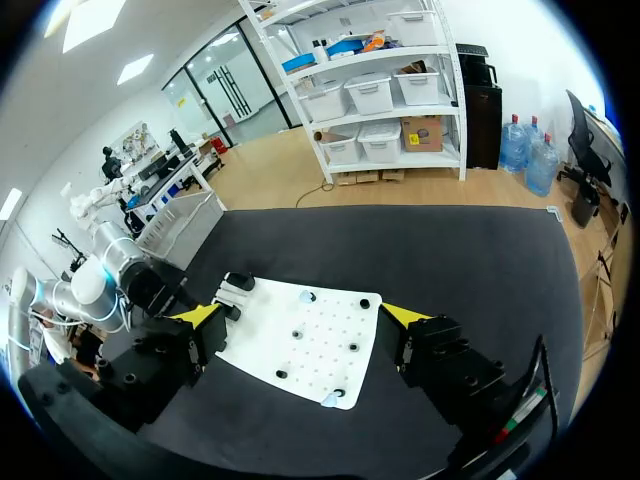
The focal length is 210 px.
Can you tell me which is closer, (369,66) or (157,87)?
(369,66)

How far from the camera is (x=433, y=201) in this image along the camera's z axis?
4.230 feet

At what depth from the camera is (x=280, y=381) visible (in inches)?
8.97

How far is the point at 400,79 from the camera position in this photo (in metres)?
0.963

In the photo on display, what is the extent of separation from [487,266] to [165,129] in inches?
215.77

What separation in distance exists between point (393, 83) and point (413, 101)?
23.7 centimetres

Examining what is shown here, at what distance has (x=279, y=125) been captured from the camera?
11.642 feet

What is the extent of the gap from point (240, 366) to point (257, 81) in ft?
13.012

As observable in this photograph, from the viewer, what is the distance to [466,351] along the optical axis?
4.9cm

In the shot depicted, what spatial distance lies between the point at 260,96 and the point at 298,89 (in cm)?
220.2

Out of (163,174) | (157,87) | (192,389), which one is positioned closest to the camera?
(192,389)

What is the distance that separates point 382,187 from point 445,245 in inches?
56.03

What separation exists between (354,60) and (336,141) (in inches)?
26.41

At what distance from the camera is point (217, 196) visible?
2.717 m

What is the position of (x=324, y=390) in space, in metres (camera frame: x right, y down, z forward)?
(0.020, 0.188, 0.202)

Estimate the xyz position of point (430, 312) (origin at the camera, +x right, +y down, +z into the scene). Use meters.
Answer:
(0.154, 0.100, 0.221)

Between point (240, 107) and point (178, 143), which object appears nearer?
point (178, 143)

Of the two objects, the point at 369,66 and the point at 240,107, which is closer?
the point at 369,66

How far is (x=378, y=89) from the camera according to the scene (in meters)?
1.026

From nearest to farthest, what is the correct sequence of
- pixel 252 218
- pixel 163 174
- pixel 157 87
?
pixel 252 218 → pixel 163 174 → pixel 157 87

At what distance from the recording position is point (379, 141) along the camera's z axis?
135.8 centimetres

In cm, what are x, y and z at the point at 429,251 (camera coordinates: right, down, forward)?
(18.1, 2.7, 27.7)

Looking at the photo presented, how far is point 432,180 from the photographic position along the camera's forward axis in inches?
55.65
